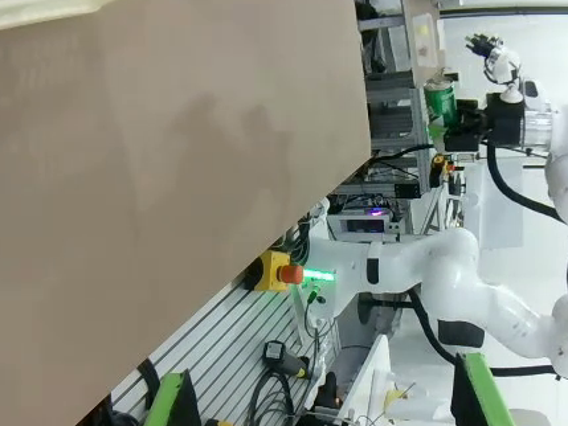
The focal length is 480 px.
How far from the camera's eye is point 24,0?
25.0cm

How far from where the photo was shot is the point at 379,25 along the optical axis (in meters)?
2.524

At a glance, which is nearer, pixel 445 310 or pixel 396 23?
pixel 445 310

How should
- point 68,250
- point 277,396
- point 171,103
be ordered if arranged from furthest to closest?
point 277,396
point 171,103
point 68,250

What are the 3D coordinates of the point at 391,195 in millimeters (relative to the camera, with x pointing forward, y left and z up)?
(2933, -665, 115)

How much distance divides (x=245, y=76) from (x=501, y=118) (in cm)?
43.1

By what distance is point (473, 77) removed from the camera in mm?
3720

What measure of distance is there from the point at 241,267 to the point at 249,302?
0.296 metres

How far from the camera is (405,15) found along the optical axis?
7.468 feet

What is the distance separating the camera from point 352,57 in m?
1.034

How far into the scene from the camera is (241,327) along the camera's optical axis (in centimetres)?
89.7

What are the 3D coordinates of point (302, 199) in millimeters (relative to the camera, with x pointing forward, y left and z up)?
(812, -31, 24)

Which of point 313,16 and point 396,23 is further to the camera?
point 396,23

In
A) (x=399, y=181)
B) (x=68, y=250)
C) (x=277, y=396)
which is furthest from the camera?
(x=399, y=181)

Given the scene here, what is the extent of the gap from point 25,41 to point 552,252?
429.1cm

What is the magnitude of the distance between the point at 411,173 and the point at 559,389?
1796 millimetres

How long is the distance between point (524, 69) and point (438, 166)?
5.520 ft

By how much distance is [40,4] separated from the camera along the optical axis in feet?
0.959

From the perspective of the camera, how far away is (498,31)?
11.446ft

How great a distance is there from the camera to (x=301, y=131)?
80.3 centimetres

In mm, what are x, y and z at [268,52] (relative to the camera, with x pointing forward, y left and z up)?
(701, 25, 244)

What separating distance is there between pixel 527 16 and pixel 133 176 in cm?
389.1

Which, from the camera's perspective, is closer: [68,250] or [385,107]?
[68,250]
